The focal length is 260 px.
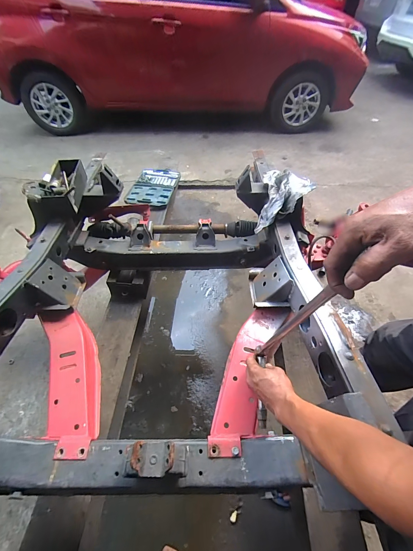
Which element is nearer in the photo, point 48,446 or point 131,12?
point 48,446

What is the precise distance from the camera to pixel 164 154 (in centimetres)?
228.2

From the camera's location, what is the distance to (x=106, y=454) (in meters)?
0.524

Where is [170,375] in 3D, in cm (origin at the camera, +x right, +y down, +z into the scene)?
(-16.1, 45.0, 116.8)

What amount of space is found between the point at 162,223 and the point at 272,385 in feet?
3.351

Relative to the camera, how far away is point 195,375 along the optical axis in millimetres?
1173

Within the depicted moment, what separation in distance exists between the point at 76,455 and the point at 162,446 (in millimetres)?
187

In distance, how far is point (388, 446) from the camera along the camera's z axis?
0.276 meters

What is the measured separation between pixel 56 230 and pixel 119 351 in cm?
43.2

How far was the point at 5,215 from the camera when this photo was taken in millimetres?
1680

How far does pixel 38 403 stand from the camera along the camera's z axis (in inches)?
40.22

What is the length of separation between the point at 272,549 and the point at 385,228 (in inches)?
42.14

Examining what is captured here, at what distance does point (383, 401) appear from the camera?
1.416 feet

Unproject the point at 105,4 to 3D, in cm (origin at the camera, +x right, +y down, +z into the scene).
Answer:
(-76.9, -205.8, 197.3)

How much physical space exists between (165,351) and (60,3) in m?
2.593

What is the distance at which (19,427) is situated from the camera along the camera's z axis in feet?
3.144

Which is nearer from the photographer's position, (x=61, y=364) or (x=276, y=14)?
(x=61, y=364)

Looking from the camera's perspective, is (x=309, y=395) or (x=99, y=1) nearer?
(x=309, y=395)

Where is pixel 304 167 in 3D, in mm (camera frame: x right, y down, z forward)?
(830, -921, 2212)

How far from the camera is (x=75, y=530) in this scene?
0.596 metres

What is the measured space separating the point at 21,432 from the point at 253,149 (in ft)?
8.255

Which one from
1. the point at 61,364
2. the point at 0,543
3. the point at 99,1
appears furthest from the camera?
the point at 99,1

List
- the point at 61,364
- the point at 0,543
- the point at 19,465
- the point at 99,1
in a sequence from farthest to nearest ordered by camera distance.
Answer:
the point at 99,1, the point at 0,543, the point at 61,364, the point at 19,465
